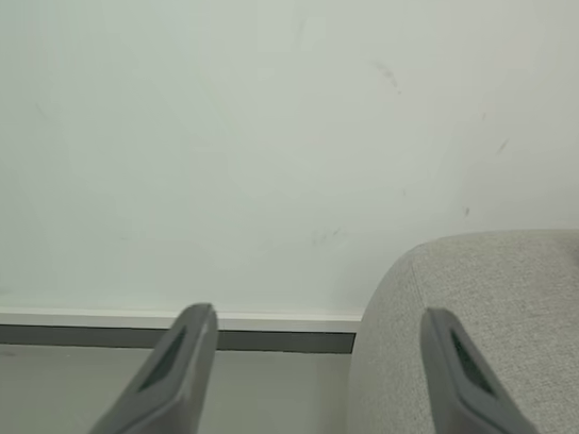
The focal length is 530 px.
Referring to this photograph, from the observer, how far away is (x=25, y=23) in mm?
648

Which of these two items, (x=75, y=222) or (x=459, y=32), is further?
(x=75, y=222)

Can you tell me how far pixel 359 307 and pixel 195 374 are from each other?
720 millimetres

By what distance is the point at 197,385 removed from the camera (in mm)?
92

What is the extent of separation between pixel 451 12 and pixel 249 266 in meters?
0.421

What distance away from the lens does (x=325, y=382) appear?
2.507ft

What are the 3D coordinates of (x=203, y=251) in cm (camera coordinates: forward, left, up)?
(76.0, 12.5, -5.1)

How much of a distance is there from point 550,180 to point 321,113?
0.321 meters

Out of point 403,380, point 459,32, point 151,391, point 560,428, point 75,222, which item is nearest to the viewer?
point 151,391

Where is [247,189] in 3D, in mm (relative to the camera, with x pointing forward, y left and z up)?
(717, 58, 35)

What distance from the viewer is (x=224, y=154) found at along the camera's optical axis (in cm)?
70.0

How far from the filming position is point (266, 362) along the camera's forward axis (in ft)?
2.645

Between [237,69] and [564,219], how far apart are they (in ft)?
1.587

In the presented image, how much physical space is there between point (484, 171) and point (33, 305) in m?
0.695

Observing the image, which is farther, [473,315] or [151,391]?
[473,315]

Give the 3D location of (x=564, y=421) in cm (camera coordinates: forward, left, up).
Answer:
(25.6, -14.7, -10.9)

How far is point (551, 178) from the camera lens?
2.256ft

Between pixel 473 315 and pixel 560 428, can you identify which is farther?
pixel 473 315

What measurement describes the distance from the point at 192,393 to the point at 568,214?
737 mm

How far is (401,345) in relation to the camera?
0.383 meters

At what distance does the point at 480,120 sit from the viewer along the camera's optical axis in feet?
2.174

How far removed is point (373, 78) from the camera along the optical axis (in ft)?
2.130

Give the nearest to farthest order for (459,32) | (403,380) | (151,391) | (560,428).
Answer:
(151,391) < (560,428) < (403,380) < (459,32)
